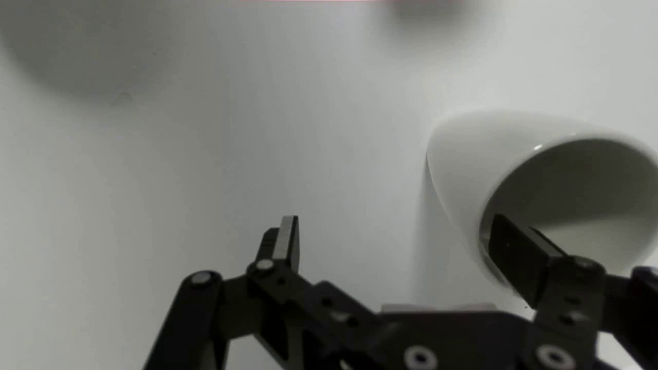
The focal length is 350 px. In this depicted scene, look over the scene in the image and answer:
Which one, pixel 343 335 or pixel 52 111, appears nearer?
pixel 343 335

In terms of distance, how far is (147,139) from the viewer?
0.715ft

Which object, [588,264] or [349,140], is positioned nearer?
[588,264]

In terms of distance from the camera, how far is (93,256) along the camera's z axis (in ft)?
0.811

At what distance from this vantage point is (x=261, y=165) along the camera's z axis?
0.225m

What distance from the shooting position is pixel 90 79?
8.08 inches

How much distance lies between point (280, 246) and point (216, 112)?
0.389 feet

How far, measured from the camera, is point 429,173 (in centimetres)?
22.9

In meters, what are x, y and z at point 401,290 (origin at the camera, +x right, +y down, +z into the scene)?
(0.058, 0.079, 0.261)

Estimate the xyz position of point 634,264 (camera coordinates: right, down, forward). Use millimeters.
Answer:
(121, 31, 137)

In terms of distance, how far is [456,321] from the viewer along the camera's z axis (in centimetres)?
8.6

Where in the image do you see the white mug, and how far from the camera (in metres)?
(542, 187), 0.187 metres

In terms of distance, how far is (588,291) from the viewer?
0.312 ft

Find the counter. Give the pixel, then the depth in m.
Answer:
(333, 169), 0.227 m

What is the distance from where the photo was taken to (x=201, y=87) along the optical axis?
20.8cm

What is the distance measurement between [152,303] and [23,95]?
16.0 centimetres

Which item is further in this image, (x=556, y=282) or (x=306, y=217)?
(x=306, y=217)

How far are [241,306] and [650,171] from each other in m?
0.148

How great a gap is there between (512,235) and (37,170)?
10.69 inches
